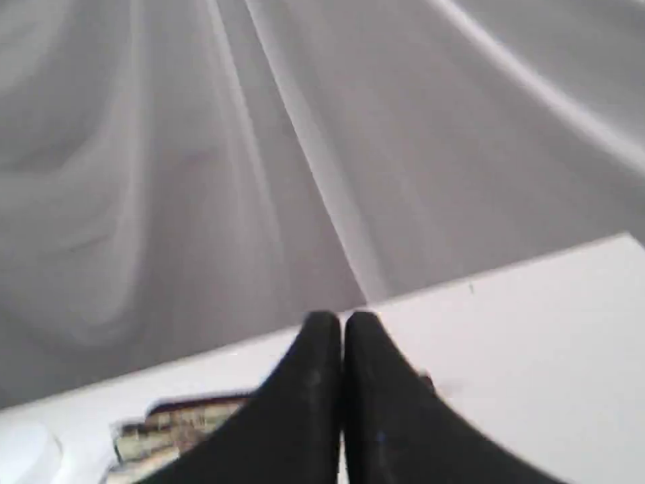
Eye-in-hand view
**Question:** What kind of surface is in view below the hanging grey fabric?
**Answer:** A white tabletop

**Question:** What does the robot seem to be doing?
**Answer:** It seems to be holding its closed gripper over or near a dark and cream object on the table.

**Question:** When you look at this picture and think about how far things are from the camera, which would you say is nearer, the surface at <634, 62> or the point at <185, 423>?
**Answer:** the point at <185, 423>

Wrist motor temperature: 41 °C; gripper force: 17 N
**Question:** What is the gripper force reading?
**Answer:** 17 N

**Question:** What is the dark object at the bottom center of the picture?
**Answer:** The gripper's fingers

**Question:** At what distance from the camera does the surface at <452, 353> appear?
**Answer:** Around 57.7 cm.

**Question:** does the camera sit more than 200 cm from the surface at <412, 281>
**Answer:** No

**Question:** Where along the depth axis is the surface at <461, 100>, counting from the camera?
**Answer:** Depth: 99.3 cm.

